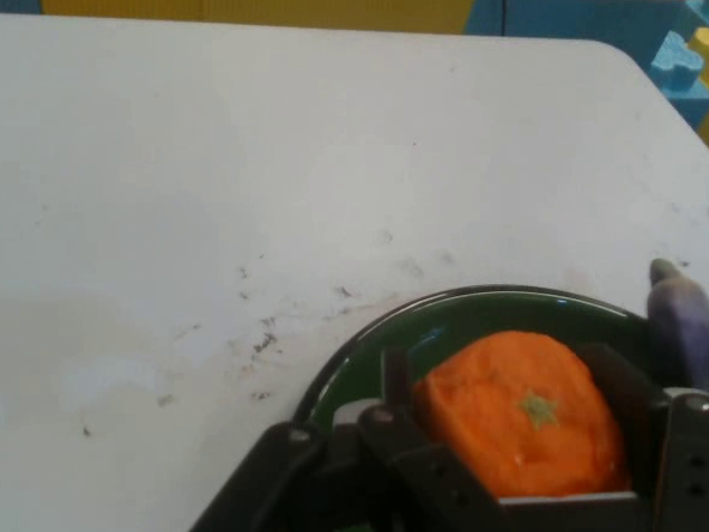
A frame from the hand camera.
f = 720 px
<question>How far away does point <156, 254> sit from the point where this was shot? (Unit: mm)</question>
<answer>The camera is separated from point <156, 254> by 336 mm.</answer>
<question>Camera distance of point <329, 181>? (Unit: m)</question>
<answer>In camera coordinates, point <329, 181> has a depth of 0.395 m.</answer>
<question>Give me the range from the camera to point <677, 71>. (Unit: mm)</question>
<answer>Measured from the camera, point <677, 71> is 1037 mm away.</answer>
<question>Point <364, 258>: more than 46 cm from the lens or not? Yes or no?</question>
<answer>no</answer>
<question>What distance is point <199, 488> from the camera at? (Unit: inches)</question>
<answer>The distance between the lens and point <199, 488> is 10.5 in.</answer>
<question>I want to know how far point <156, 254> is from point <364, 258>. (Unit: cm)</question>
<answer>Straight-line distance, point <156, 254> to point <364, 258>: 10.0 cm.</answer>
